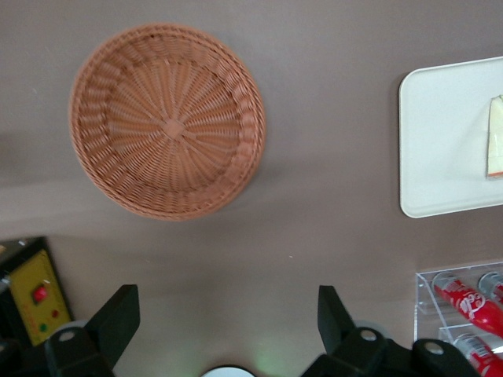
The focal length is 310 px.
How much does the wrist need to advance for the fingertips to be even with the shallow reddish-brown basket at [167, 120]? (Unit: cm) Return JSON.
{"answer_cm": 35.9}

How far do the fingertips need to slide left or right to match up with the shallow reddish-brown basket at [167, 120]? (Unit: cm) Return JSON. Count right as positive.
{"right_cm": -12.6}

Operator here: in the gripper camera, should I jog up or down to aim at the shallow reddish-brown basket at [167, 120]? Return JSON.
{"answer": "up"}

